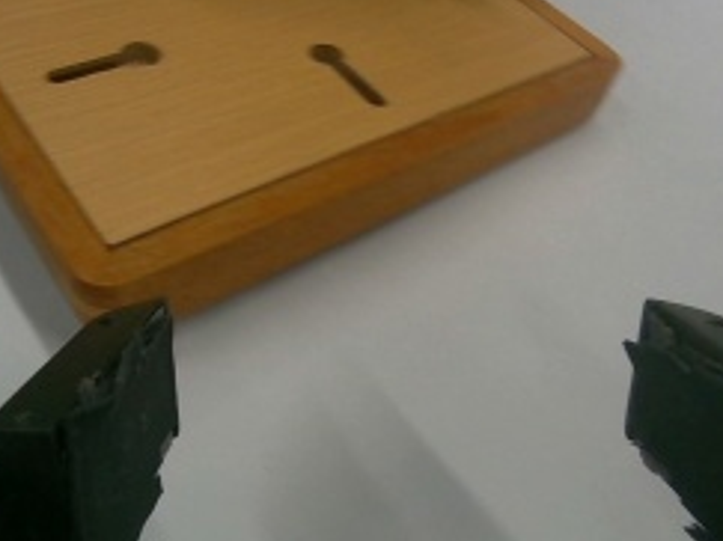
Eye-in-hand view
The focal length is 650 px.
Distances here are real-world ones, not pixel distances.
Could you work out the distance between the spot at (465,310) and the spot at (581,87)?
7.8 centimeters.

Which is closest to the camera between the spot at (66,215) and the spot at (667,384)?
The spot at (667,384).

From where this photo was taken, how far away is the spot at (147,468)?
7.9 centimeters.

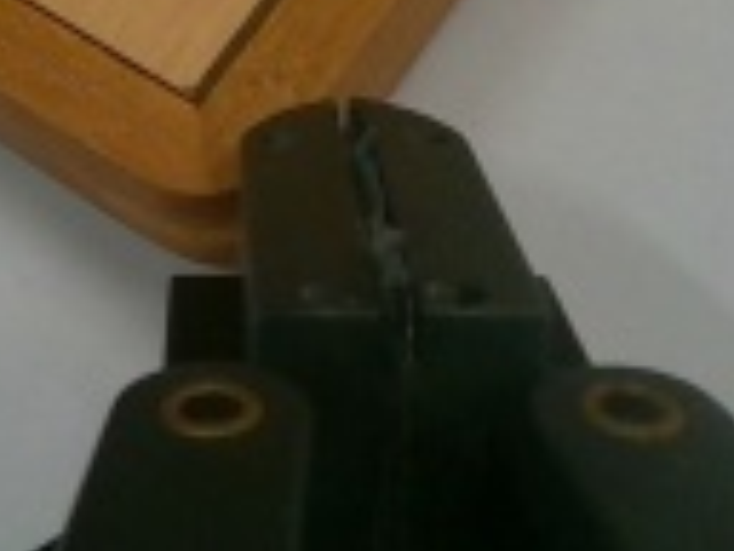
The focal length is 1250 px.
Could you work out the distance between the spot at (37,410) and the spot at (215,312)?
4.1 centimeters.

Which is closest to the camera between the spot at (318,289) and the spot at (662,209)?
The spot at (318,289).

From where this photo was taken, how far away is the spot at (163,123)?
9.5 centimeters.

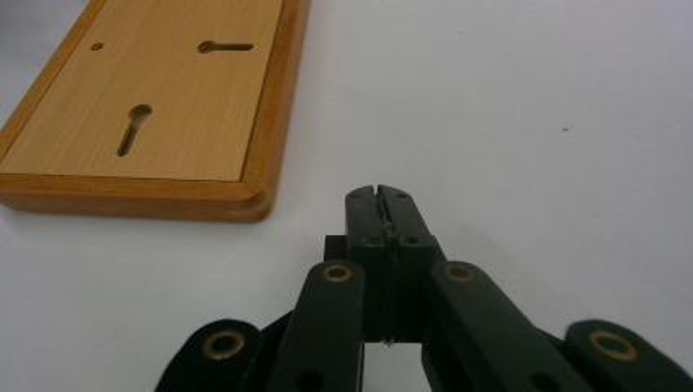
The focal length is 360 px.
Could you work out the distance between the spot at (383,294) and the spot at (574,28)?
21.6 centimeters.

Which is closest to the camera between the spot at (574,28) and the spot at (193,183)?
The spot at (193,183).

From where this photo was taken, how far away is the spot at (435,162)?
16.4 centimeters.

